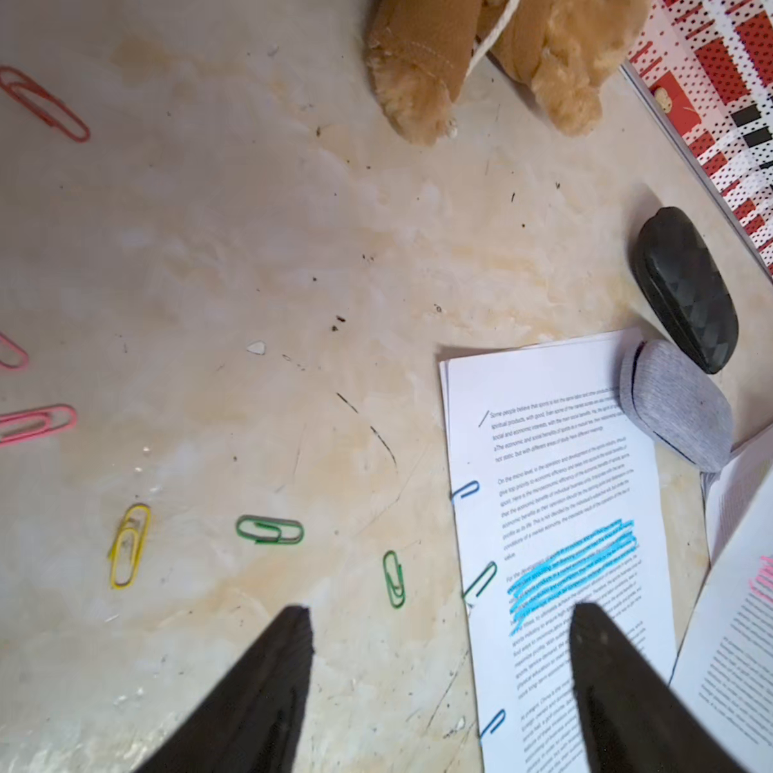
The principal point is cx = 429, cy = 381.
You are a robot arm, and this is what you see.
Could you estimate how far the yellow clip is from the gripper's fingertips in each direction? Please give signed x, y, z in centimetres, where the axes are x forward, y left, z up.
(6.8, 11.5, 0.0)
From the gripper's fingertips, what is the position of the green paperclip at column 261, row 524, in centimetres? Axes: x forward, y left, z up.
(9.3, 7.7, -0.7)
